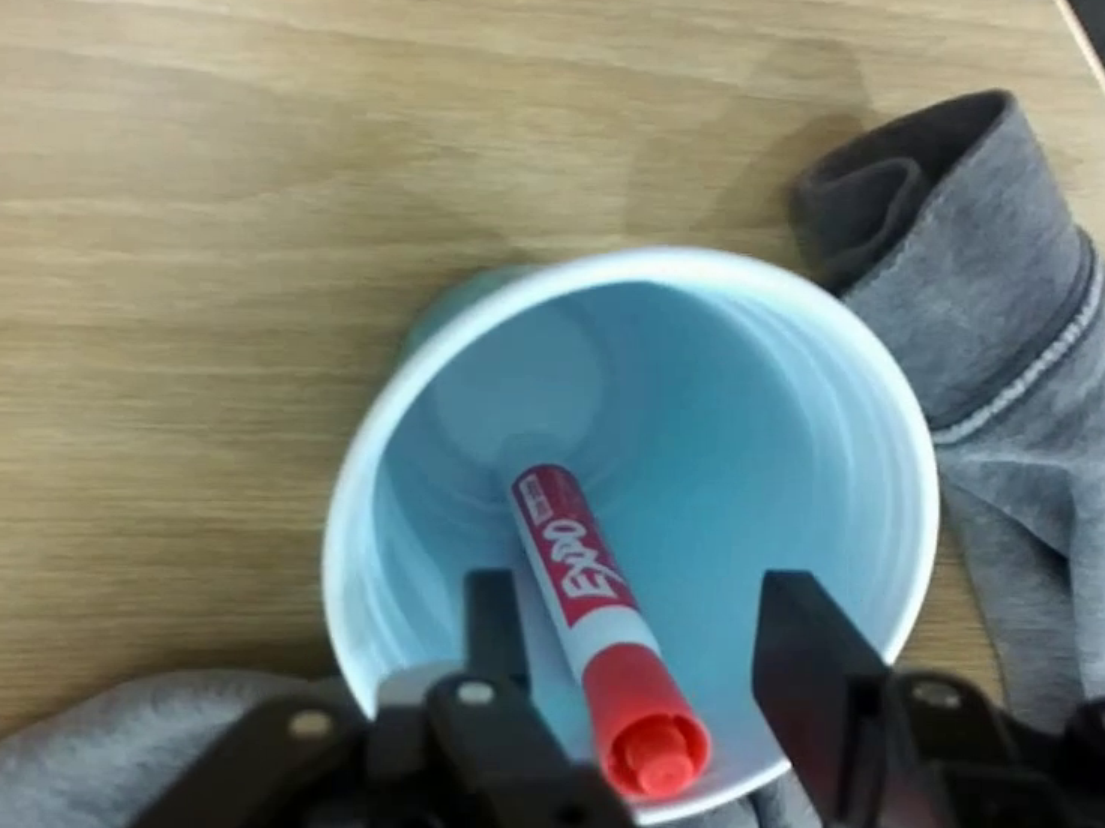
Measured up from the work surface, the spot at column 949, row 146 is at 2.6 centimetres.
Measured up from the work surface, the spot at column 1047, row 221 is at 3.9 centimetres.
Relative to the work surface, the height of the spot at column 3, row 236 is 0.0 centimetres.
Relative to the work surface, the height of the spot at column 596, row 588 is 8.1 centimetres.
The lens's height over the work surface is 27.4 centimetres.
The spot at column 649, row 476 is 3.1 centimetres above the work surface.
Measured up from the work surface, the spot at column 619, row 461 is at 2.1 centimetres.
